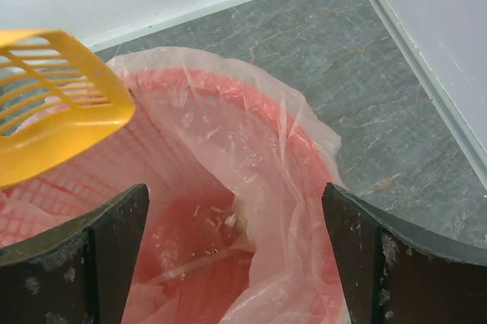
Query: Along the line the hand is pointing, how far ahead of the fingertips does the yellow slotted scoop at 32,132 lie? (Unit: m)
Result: 0.053 m
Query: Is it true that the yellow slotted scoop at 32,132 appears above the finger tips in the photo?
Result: yes
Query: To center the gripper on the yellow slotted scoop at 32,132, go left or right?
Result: left
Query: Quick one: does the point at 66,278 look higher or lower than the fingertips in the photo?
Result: lower
